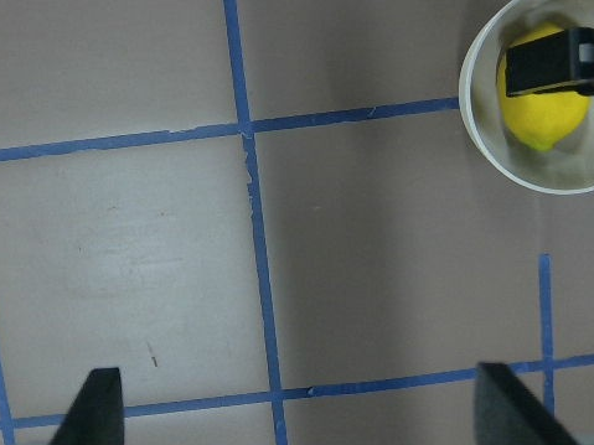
in-plane offset from the tool axis to the lemon (inches; positive means right and down) = 7.7, -2.6
the lemon camera depth (inches) = 16.5
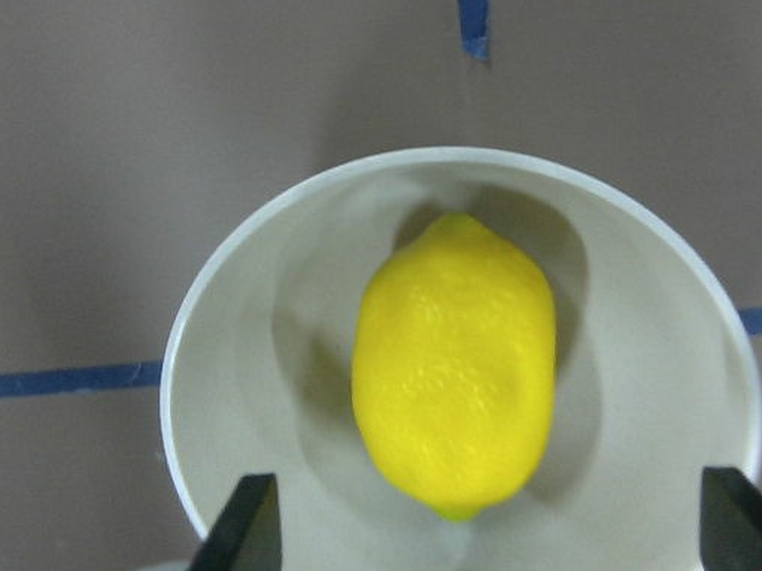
in-plane offset from the tool axis to the lemon (inches; use signs: + is right and down) = -0.3, -0.9
the lemon camera depth (inches) = 7.1
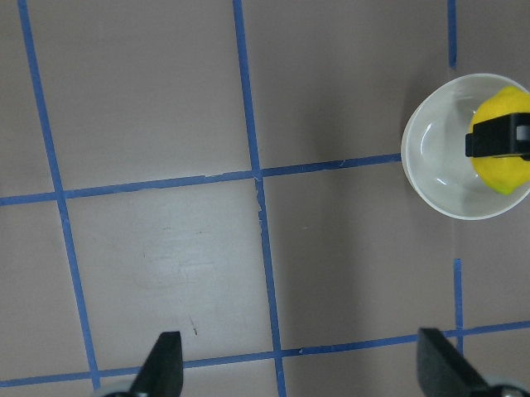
in-plane offset from the tool axis to the lemon (inches; positive means right and down) = 7.6, -2.4
the lemon camera depth (inches) = 13.3
